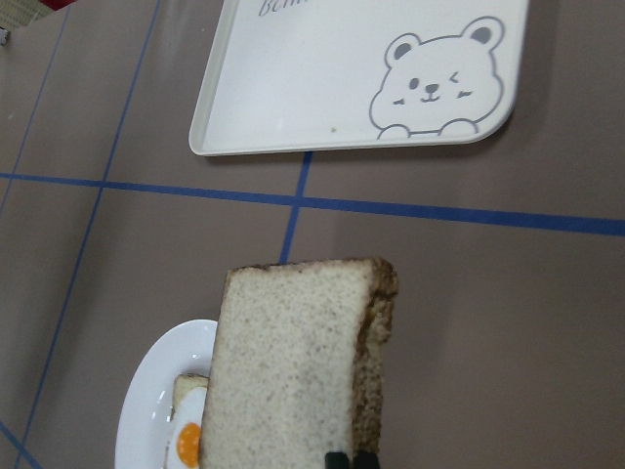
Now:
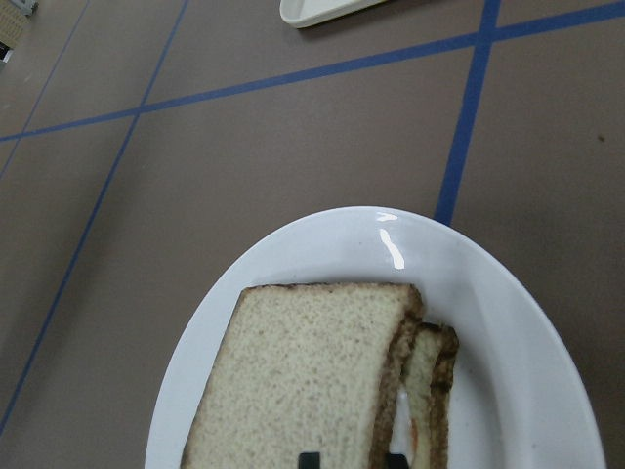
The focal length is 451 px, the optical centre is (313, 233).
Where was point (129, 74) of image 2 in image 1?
[93, 146]
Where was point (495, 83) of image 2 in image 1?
[298, 237]
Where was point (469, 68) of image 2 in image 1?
[288, 222]
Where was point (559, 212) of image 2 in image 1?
hidden
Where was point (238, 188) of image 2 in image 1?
[168, 271]
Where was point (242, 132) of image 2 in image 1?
[170, 227]
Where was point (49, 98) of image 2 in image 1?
[31, 145]
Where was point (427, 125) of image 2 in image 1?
[265, 255]
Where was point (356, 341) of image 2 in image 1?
moved
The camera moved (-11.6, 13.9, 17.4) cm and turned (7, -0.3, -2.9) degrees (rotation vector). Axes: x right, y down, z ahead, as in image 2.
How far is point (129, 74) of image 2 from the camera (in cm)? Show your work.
Same point in image 1: (93, 146)
Lens distortion: small
Corrected for the turn = (93, 146) rotated by (-7, 0.3, 2.9) degrees = (103, 192)
Parallax in y = 192 - 74 = 118 px
Pixels from centre = 192 - 233 = -41 px
Depth = (focal length * move down - pixels from centre * move ahead) / parallax = (451 * 13.9 - (-41) * 17.4) / 118 = (6268.9 - (-713.4)) / 118 = 6982.3 / 118 = 59.2 cm
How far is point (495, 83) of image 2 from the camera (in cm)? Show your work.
Same point in image 1: (298, 237)
Lens distortion: small
Corrected for the turn = (298, 237) rotated by (-7, 0.3, 2.9) degrees = (299, 292)
Parallax in y = 292 - 83 = 209 px
Pixels from centre = 292 - 233 = 59 px
Depth = (focal length * move down - pixels from centre * move ahead) / parallax = (451 * 13.9 - 59 * 17.4) / 209 = (6268.9 - 1026.6) / 209 = 5242.3 / 209 = 25.1 cm
